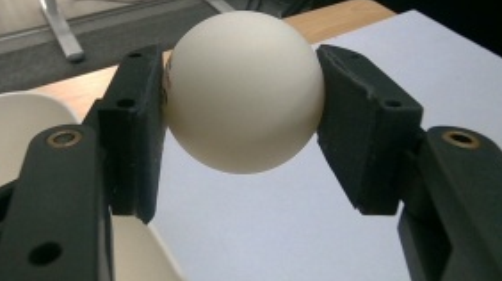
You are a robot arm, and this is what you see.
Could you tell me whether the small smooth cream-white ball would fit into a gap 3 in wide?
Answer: Yes
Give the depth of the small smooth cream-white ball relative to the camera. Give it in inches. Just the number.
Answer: 4.0
